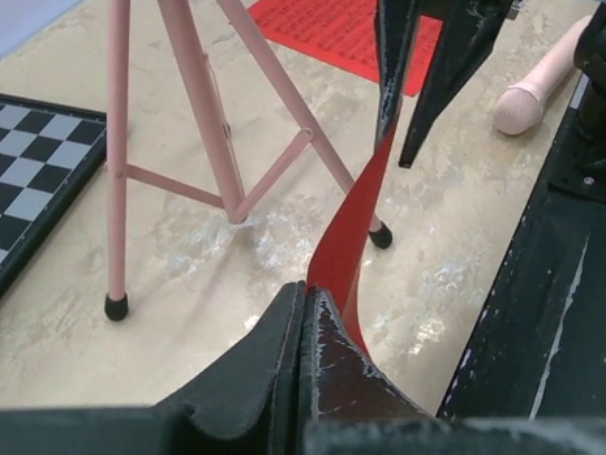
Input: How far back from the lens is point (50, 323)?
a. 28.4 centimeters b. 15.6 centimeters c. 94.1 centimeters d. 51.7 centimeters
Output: d.
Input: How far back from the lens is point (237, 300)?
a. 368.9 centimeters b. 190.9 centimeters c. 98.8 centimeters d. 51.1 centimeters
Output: d.
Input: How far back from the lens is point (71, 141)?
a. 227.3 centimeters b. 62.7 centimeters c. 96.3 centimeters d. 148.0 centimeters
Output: b.
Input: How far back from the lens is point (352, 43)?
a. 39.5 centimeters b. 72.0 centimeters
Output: b.
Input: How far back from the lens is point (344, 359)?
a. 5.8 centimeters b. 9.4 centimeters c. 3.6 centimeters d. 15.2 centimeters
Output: b.
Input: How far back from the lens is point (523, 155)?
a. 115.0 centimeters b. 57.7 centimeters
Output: b.
